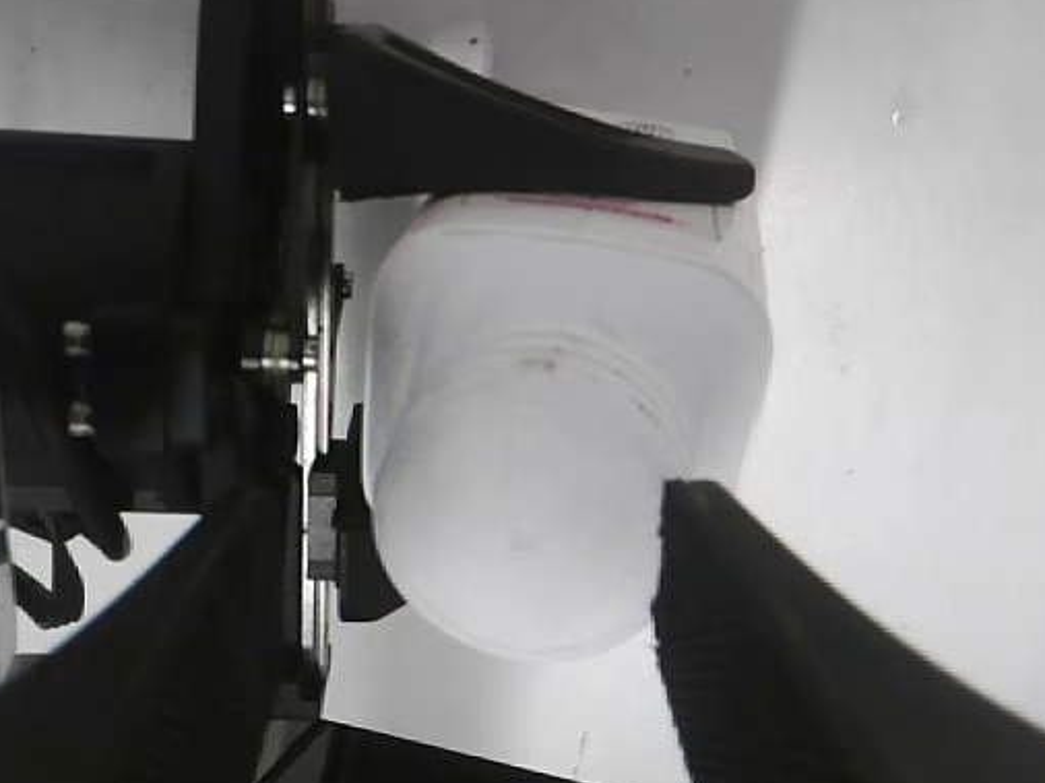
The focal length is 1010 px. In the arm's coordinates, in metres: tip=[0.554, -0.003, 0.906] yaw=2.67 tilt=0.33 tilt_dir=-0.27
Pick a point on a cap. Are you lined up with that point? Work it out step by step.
Cap: at (529, 531)
Going straight down, the gripper lands at: (477, 548)
Gap right in the image ≈ 0.006 m
Gap up in the image ≈ 0.003 m
Image right, in the arm's axes = (cos(yaw), sin(yaw)) = (cos(2.67), sin(2.67)) = (-0.891, 0.454)
Image up, in the arm's axes = (-sin(yaw), cos(yaw)) = (-0.454, -0.891)
Move = gap right * image right + gap up * image up = 0.006 * (-0.891, 0.454) + 0.003 * (-0.454, -0.891) = (-0.007, 0.000) m
Target = tip + move = (0.554, -0.003) + (-0.007, 0.000) = (0.547, -0.003) m
Length of the move = sqrt((-0.007)^2 + 0.000^2) = 0.007 m
Lined up (within 0.02 m)? 0.007 < 0.02, so yes
